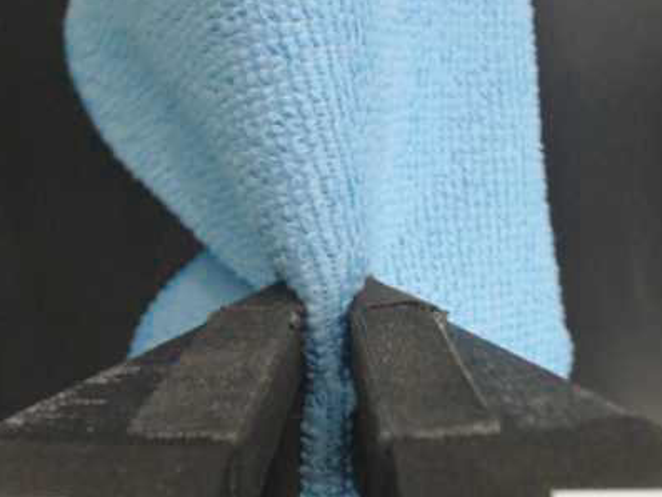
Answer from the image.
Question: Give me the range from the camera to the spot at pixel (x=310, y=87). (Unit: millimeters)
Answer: 150 mm

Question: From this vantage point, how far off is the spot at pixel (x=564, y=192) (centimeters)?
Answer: 26.1 cm

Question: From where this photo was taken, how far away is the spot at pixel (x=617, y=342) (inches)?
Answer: 10.5 in

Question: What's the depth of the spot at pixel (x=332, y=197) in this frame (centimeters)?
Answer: 14.9 cm

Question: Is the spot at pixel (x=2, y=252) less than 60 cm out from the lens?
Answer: yes

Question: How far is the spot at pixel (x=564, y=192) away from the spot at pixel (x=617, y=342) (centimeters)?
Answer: 4.1 cm

